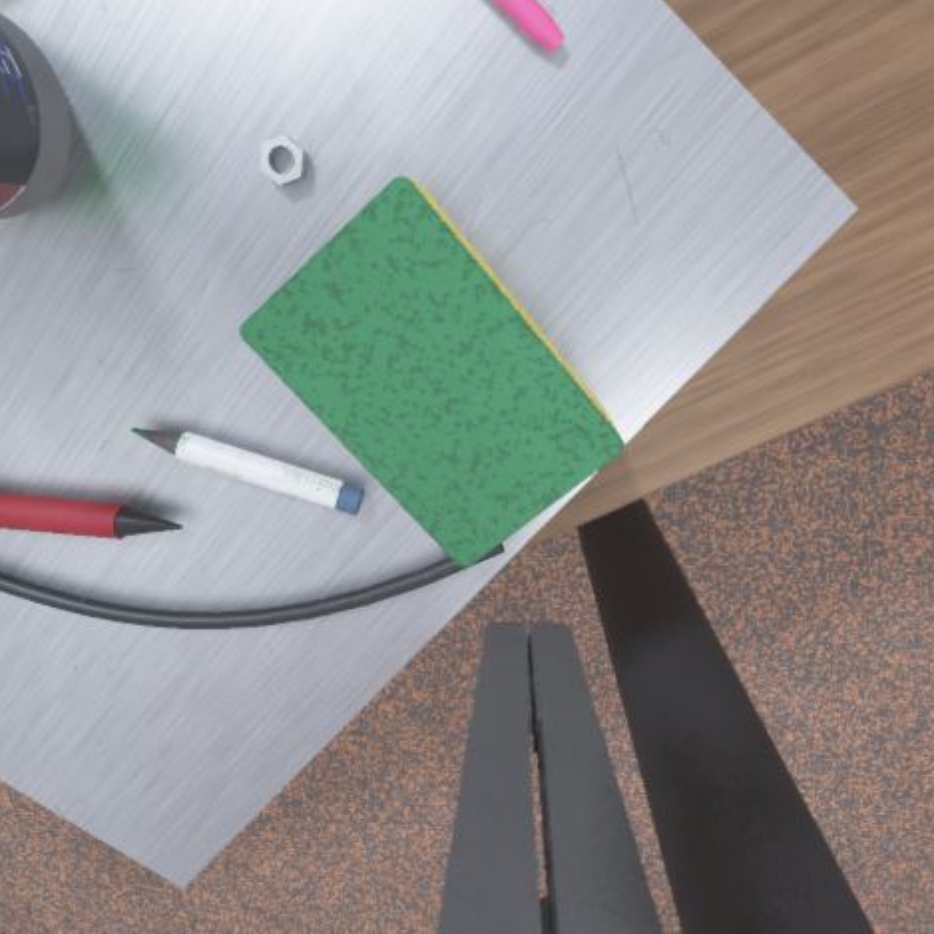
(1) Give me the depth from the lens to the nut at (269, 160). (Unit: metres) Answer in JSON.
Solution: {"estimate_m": 0.213}
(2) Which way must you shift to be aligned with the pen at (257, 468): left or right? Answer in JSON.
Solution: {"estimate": "left"}
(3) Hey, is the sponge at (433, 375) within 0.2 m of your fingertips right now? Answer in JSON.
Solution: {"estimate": true}
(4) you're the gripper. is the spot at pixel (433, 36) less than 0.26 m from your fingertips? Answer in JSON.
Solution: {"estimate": true}
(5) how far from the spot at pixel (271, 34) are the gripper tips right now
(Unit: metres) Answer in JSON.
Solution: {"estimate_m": 0.195}
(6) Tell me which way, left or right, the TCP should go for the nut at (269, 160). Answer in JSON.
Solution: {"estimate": "left"}
